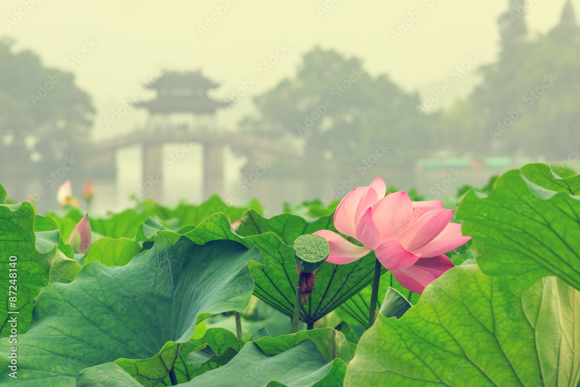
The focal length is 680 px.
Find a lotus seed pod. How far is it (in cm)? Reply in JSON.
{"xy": [310, 252], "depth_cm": 114.2}
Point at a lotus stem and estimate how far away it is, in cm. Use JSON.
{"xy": [374, 293], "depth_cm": 122.4}
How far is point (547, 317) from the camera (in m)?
1.058
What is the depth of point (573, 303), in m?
1.080
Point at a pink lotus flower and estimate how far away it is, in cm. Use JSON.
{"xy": [395, 234], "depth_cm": 123.4}
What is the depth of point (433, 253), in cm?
121.4
